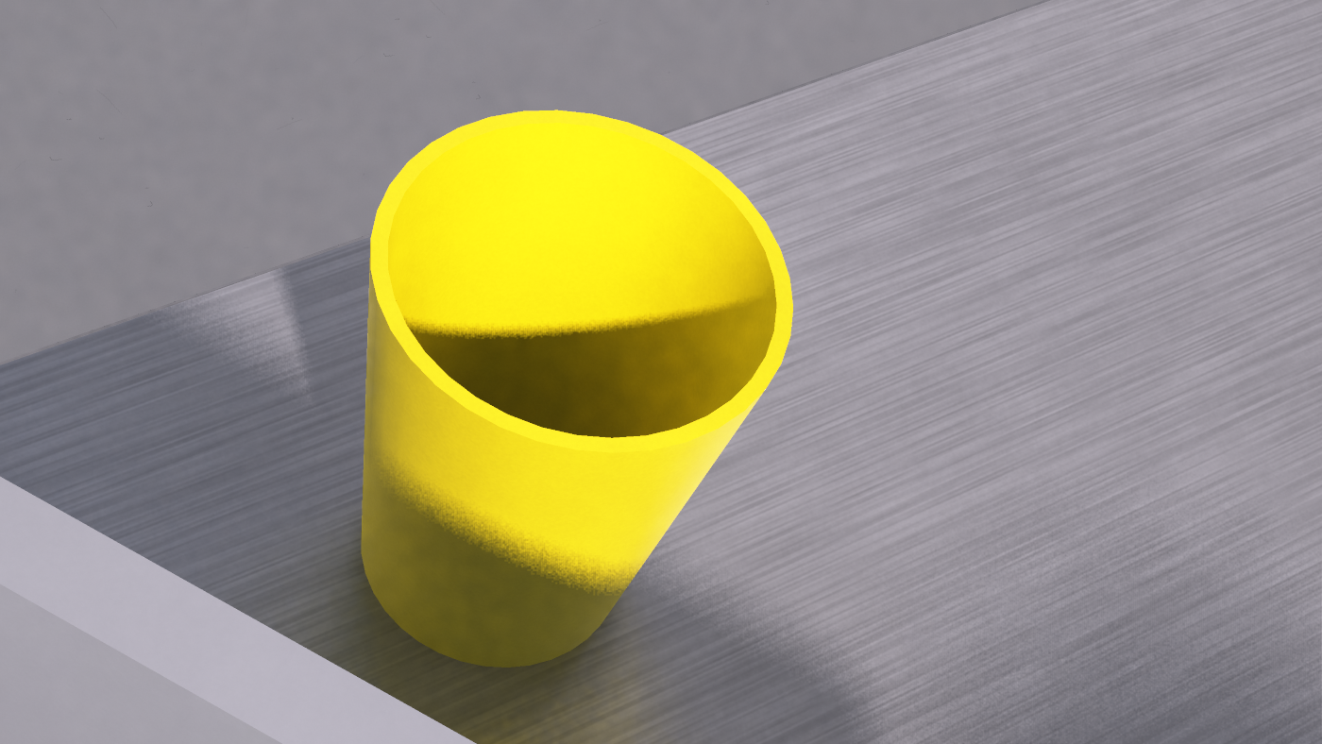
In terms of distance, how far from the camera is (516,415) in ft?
1.799

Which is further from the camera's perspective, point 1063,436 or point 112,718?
point 1063,436

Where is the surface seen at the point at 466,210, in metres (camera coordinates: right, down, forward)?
(-0.036, -0.029, 0.500)

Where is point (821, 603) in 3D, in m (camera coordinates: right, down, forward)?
(0.032, 0.047, 0.555)

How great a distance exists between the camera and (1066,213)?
2.084 feet

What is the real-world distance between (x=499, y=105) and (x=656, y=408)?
1.119 m

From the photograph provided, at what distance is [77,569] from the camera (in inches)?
12.81

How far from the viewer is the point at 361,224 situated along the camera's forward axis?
1551mm

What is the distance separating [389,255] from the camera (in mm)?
474

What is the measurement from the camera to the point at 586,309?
1.723 ft

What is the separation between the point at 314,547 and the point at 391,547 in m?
0.032

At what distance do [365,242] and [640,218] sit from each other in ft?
0.317

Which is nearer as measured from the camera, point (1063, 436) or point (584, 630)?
point (584, 630)

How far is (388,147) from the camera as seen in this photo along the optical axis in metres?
1.589

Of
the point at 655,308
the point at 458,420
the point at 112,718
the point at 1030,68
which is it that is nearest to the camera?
the point at 112,718

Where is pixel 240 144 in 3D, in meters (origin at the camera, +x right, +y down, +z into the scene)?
(-0.240, -0.130, 1.565)

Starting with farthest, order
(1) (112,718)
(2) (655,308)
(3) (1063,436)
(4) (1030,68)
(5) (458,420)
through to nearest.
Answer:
(4) (1030,68) > (3) (1063,436) > (2) (655,308) > (5) (458,420) > (1) (112,718)

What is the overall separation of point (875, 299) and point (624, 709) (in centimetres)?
12.4

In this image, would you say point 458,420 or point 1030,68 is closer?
point 458,420

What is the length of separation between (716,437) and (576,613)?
64 millimetres

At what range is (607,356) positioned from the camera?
0.531m

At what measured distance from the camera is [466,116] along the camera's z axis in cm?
161.7
